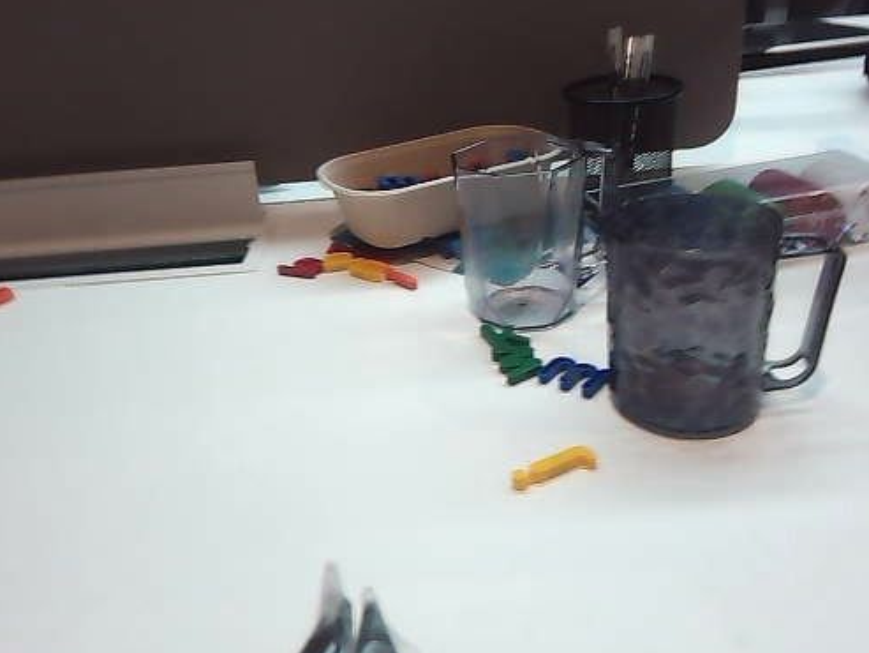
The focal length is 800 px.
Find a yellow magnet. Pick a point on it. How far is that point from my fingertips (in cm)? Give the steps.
Where the fingertips would meet: pixel (353, 613), depth ≈ 9.6 cm
Yellow magnet: pixel (554, 468), depth ≈ 36.4 cm
Forward = object depth - fingertip depth = 36.4 - 9.6 = 26.8 cm
Right of the fingertips ≈ 6.6 cm
Down from the fingertips ≈ 3.9 cm
Total distance = √(forward² + right² + down²) = √(26.8² + 6.6² + 3.9²) = 27.9 cm
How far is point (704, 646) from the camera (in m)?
0.278
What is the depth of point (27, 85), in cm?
69.0
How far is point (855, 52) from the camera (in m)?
1.035
